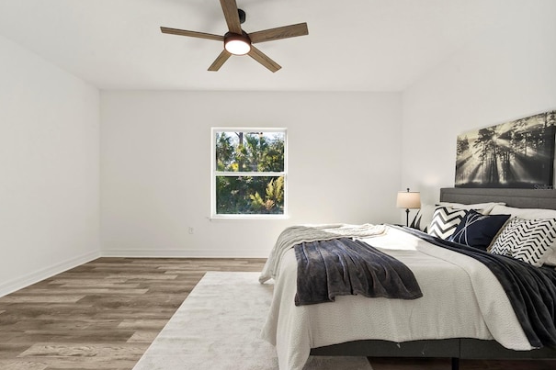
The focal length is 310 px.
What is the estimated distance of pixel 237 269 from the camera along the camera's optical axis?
429cm

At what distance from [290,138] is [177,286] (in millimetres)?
2857

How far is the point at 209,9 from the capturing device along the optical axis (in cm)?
276

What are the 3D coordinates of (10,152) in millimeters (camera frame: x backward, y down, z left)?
(-3371, -353, 2932)

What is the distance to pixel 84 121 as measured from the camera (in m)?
4.71

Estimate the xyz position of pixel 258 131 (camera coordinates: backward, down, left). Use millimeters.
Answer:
(-5225, -893, 324)

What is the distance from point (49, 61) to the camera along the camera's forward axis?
12.9ft

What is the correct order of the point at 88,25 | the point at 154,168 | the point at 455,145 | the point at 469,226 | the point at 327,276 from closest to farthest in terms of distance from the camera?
the point at 327,276
the point at 469,226
the point at 88,25
the point at 455,145
the point at 154,168

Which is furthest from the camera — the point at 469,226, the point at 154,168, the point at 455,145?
the point at 154,168

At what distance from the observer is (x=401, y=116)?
5.18 m

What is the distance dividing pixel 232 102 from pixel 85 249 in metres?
3.24

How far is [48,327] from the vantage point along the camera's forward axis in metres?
2.49

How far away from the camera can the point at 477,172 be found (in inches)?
128

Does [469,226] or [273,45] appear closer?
[469,226]

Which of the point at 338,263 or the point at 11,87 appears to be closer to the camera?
the point at 338,263

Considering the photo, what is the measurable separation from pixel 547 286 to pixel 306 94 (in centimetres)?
409

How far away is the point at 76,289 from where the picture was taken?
3.42 m

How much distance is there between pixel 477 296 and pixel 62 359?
2608 millimetres

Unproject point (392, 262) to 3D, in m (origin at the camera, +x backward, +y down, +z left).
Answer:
(-1.91, 0.47, -0.70)

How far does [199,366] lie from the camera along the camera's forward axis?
76.9 inches

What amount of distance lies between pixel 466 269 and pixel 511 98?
6.36 ft

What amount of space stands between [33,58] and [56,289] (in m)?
2.74

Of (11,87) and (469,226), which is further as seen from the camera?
(11,87)
